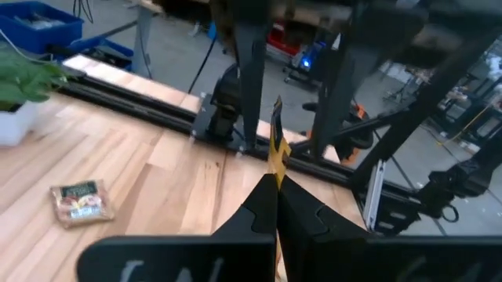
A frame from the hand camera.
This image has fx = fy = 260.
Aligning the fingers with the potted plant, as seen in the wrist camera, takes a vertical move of 2.3 centimeters up.
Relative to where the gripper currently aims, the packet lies 24.9 centimeters to the left and 13.9 centimeters down.
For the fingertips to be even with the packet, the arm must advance 20.4 centimeters.
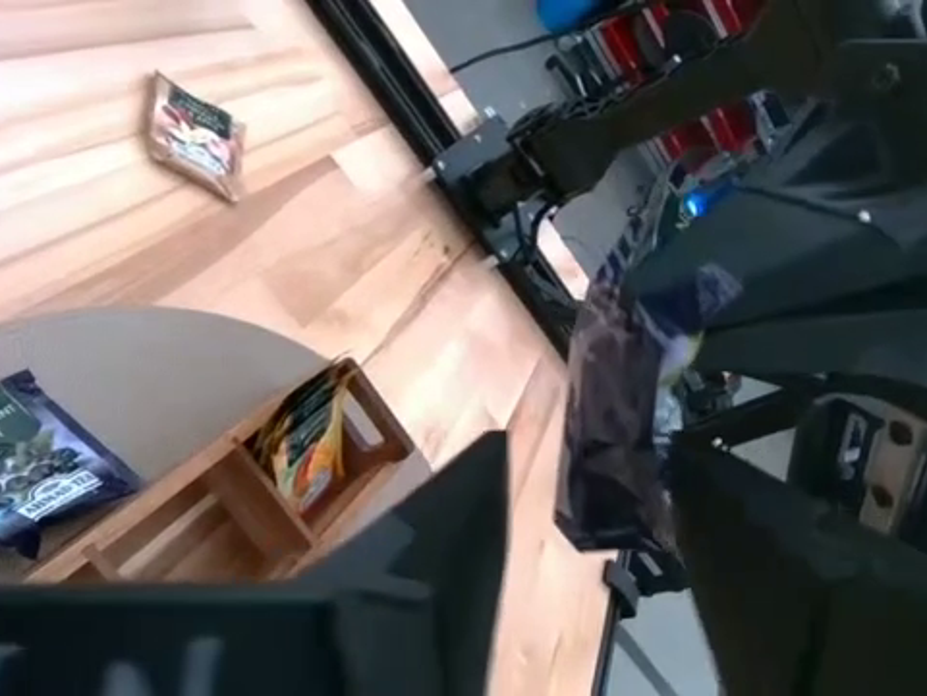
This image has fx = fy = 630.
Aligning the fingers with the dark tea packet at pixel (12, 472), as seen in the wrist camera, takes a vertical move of 8.3 centimeters down.
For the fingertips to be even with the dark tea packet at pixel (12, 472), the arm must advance 13.4 centimeters.
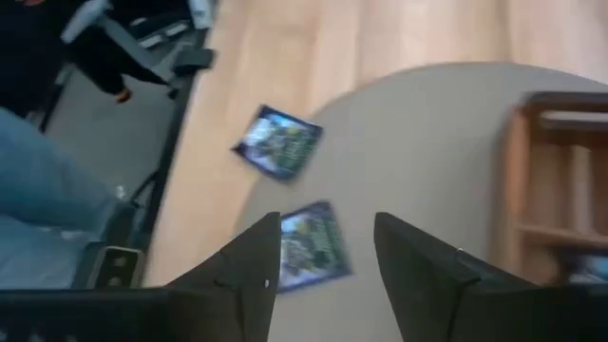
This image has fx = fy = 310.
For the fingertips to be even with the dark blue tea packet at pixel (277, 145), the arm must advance 19.4 centimeters.
